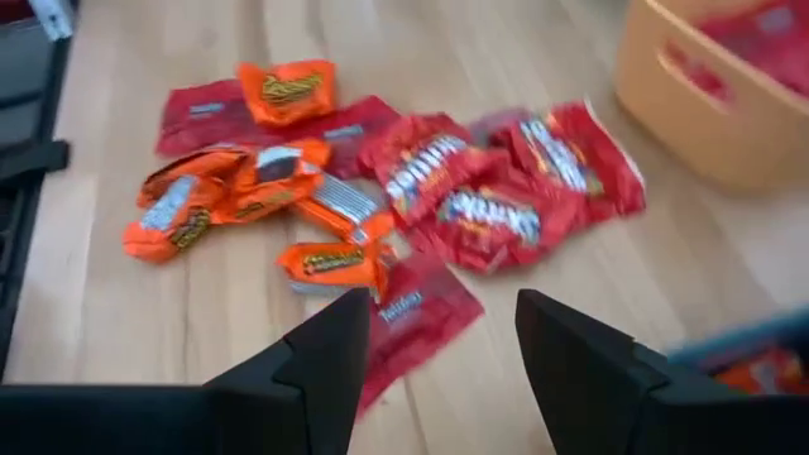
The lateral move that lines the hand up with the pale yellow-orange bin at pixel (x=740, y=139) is 15.1 centimeters to the right.
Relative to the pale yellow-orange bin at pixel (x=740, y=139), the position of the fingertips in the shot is lower.
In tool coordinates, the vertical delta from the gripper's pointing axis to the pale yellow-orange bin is 2.7 centimeters up.
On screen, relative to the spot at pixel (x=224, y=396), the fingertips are higher.
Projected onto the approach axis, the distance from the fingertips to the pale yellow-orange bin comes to 10.4 centimeters.
